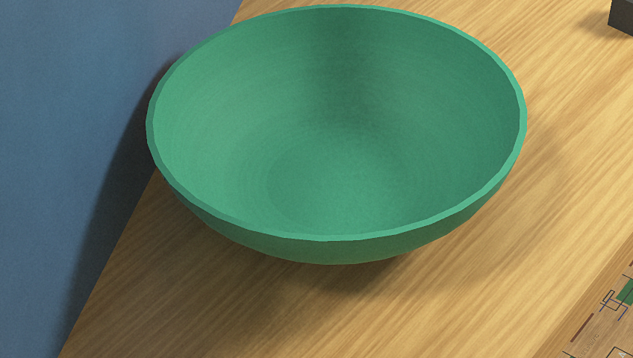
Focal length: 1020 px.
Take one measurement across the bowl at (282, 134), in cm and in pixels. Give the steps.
Real size ≈ 15.3 cm
Edge pixels: (146, 134), (525, 134)
Apparent size = 525 - 146 = 379 px
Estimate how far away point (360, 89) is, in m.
0.489
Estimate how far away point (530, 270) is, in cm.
41.7
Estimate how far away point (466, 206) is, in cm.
38.0
